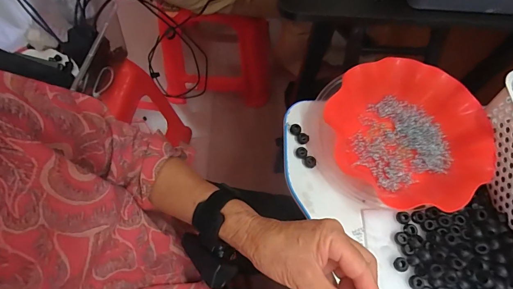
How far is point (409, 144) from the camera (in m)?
0.43
